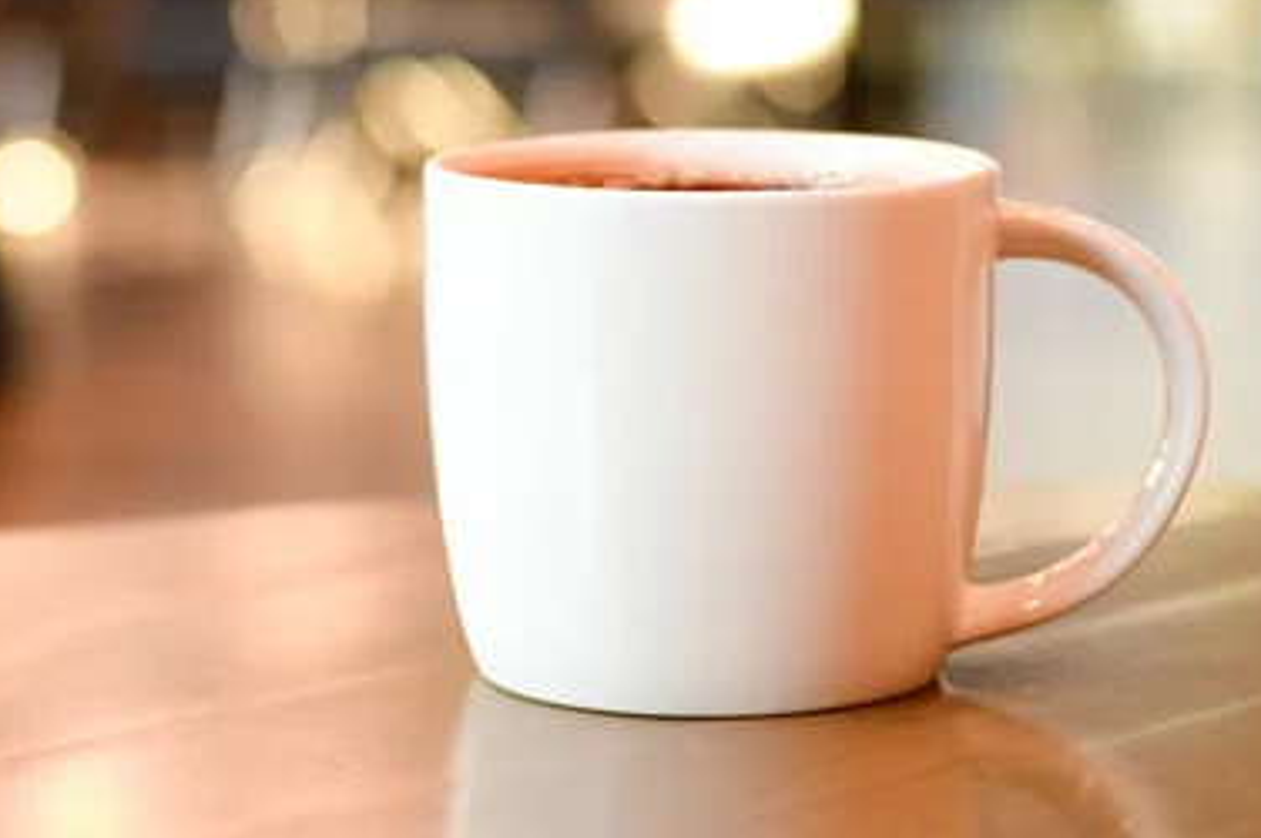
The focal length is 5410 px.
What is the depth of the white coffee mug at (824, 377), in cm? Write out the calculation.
Edges: (429, 421), (1209, 421)
True size ≈ 11.7 cm
Apparent size = 1209 - 429 = 780 px
Distance from the camera = focal length × true size / apparent size = 5410 × 11.7 / 780 = 81.1 cm
